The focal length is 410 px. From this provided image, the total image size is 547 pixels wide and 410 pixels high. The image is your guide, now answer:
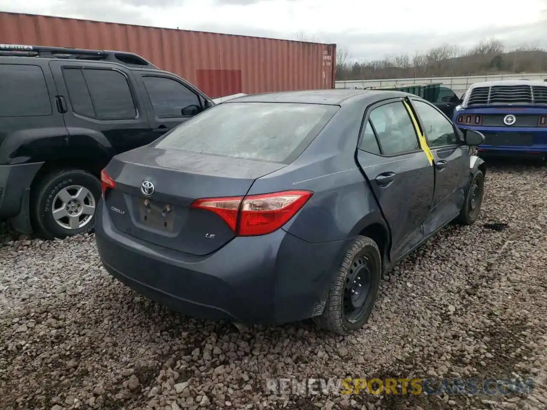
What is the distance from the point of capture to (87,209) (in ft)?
14.8

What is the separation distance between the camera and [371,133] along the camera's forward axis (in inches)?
112

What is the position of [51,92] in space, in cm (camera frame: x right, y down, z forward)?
(-220, -112, 408)

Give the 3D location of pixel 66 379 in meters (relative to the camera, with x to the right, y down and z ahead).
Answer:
(-1.18, 1.00, 2.35)

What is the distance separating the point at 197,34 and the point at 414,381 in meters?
9.09

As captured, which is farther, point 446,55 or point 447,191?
point 446,55

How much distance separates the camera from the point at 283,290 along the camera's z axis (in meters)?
2.17

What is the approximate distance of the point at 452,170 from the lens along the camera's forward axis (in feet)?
12.8

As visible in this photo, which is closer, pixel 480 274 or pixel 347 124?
pixel 347 124

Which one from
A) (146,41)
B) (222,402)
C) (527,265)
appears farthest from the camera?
(146,41)

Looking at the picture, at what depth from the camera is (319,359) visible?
2.52 m

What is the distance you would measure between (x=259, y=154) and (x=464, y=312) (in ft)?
6.41

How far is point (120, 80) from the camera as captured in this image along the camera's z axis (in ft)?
15.6

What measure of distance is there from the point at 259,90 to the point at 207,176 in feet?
31.9

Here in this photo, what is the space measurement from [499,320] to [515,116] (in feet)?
18.1

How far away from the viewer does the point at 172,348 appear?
2.62 meters

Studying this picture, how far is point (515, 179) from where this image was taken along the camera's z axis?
706 centimetres

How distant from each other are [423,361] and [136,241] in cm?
189

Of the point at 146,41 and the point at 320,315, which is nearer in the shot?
the point at 320,315

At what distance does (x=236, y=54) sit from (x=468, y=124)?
19.1 feet

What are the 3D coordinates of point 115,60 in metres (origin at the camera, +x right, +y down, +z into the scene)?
(-1.94, -1.78, 5.04)

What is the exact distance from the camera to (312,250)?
2.21 metres

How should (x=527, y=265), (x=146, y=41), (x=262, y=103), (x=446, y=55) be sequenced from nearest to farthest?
(x=262, y=103), (x=527, y=265), (x=146, y=41), (x=446, y=55)
